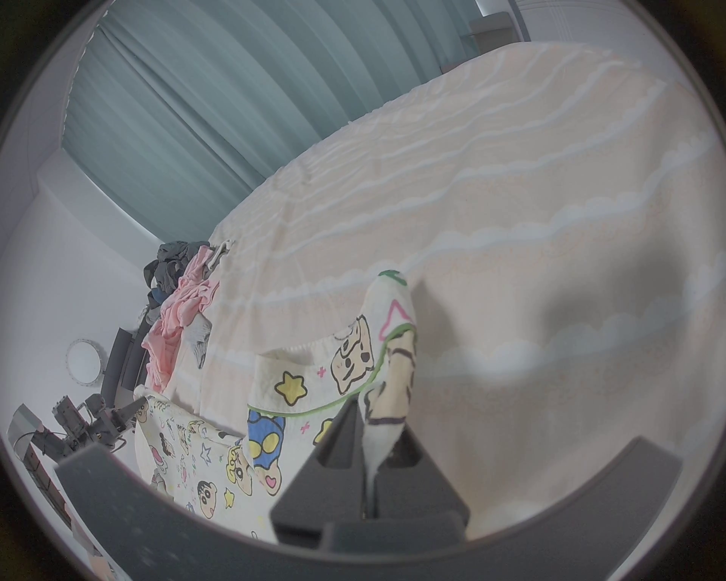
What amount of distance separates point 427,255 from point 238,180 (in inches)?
62.65

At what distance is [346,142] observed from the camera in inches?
17.71

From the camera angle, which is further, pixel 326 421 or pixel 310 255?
pixel 310 255

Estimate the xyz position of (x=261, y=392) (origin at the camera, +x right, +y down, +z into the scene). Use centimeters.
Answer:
(-7.0, 7.0, 11.6)

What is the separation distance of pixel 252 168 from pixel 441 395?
62.79 inches

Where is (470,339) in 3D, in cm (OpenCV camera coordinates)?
(5.6, 2.5, 9.2)

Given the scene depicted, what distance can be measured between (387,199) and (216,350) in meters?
0.292

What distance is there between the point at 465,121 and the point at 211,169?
64.26 inches

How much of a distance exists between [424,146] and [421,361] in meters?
0.268

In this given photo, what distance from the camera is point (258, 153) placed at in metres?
1.018

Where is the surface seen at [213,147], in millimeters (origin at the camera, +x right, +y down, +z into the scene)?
(-993, -946, 915)

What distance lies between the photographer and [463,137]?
186mm

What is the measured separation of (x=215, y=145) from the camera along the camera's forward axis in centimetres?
90.8

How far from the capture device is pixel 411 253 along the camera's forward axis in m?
0.142

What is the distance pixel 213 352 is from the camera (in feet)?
0.747

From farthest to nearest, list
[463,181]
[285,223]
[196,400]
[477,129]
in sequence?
[285,223] > [196,400] > [477,129] > [463,181]

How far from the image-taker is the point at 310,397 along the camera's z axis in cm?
11.5

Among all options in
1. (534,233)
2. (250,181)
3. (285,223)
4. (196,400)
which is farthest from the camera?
(250,181)

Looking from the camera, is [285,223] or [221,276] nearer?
[285,223]

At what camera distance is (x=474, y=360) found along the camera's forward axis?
8.6 cm

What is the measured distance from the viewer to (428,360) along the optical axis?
3.88 inches

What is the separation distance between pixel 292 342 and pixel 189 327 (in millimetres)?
394

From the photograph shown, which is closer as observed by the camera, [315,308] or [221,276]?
[315,308]
